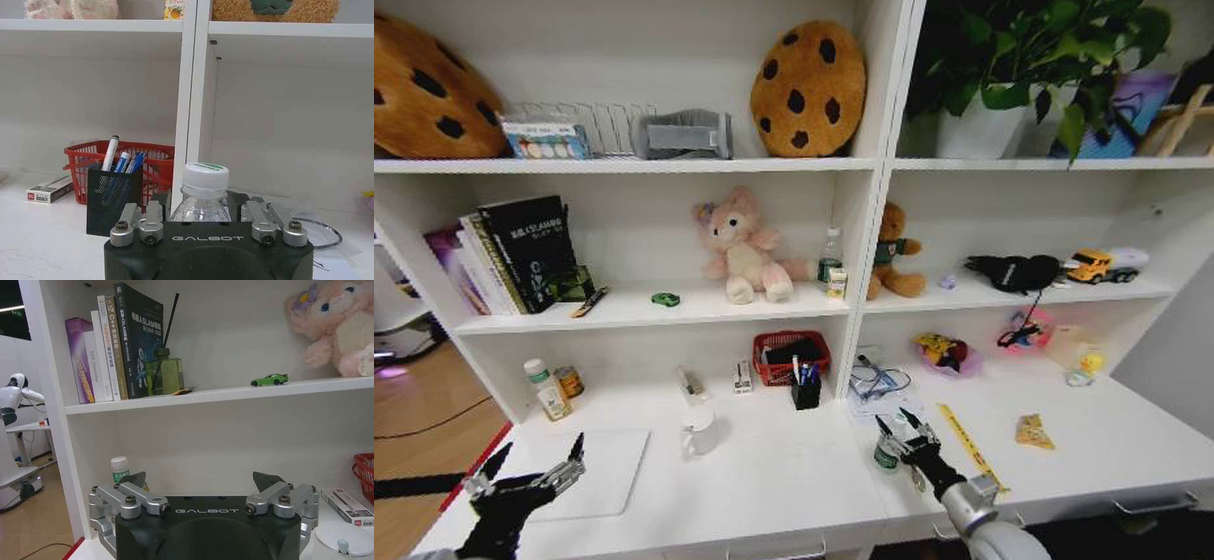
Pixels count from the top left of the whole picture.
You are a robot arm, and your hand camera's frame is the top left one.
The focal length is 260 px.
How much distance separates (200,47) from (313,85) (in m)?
0.325

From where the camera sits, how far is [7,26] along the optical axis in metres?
0.433

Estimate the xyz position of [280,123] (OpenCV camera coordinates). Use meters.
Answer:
(0.215, -0.039, 0.598)

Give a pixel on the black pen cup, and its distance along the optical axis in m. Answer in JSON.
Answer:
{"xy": [113, 201], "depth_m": 0.408}

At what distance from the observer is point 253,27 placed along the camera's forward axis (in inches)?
14.41

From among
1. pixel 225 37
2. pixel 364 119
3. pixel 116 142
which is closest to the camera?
pixel 225 37

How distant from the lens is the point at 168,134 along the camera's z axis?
2.121ft

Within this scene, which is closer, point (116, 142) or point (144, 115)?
point (116, 142)

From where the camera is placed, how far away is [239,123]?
0.615 m

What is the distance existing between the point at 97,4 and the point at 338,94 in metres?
0.521

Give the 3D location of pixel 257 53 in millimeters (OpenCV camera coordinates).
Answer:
(130, -160, 475)

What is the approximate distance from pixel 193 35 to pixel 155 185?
0.272 m

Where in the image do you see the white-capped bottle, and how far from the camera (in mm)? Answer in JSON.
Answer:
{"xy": [204, 192], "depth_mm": 184}

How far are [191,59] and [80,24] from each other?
190 mm

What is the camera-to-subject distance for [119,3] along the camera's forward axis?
0.638 m

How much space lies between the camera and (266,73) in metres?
0.589

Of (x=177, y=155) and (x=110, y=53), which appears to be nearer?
(x=177, y=155)

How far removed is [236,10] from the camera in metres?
0.395

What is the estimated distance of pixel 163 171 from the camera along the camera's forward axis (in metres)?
0.481
